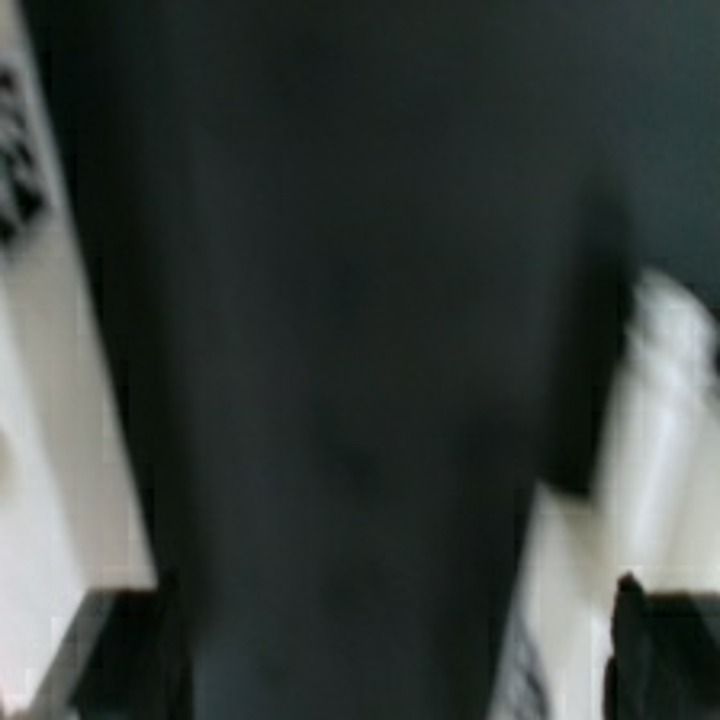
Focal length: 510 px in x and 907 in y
Length of the straight line joining the spot at 605,393 and the spot at 101,213? In centimeters, please. A rough figure will do. Digits only.
15
What's the depth to the spot at 101,213? In centimeters, please. A rough figure will do. Digits only.
14
What's the depth of the spot at 226,393 in this frame? In centimeters, please. A rough figure will do. Digits only.
15
What's the depth to the spot at 605,393? In centimeters, please. A rough figure will do. Digits only.
15
Looking at this photo, what's the depth of the spot at 403,660? In centimeters, please. A rough figure will do. Digits only.
18
Camera distance of the spot at 564,377? In centimeters, please. A rough figure will do. Digits only.
15
